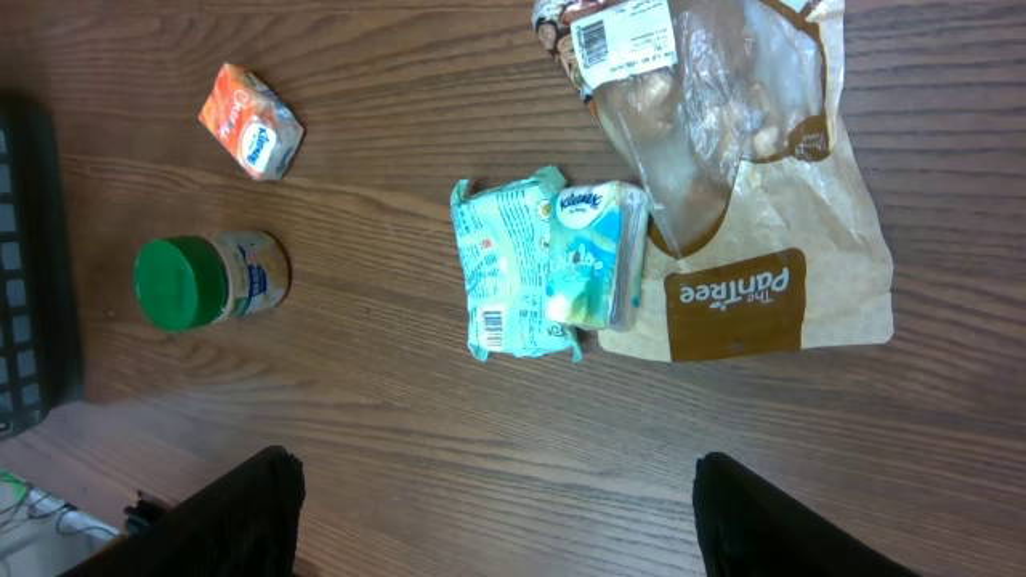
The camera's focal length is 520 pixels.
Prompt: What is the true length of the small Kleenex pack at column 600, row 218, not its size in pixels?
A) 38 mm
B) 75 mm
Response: B

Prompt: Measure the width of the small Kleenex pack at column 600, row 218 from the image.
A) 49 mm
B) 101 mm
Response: A

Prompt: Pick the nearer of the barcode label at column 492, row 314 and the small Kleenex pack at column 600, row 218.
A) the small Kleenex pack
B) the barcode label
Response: A

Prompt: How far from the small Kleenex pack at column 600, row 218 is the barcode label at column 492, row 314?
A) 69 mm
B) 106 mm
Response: B

